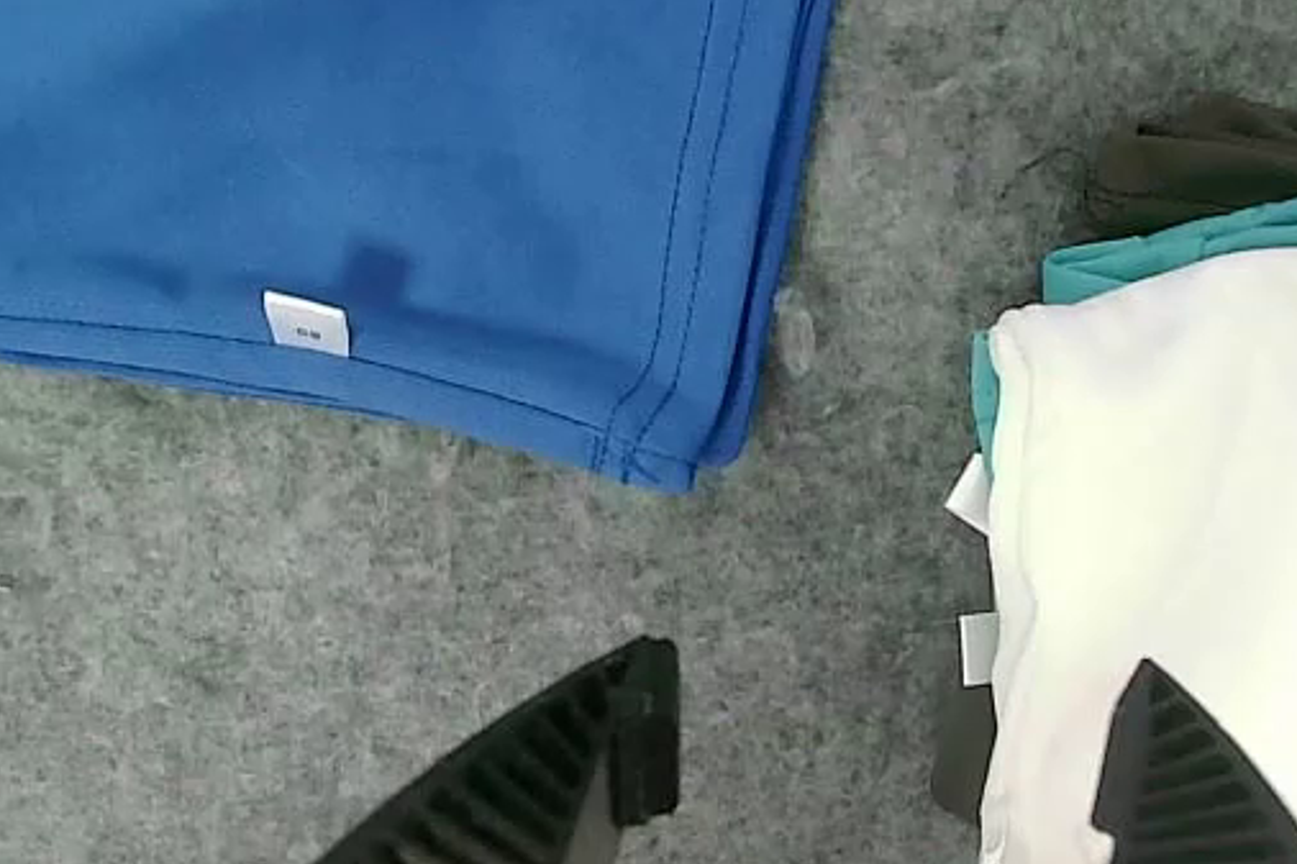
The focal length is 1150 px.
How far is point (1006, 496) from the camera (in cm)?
19.5
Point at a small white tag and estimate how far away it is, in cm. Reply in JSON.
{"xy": [313, 326], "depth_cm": 22.4}
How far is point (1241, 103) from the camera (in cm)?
22.7
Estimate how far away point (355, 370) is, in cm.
22.7
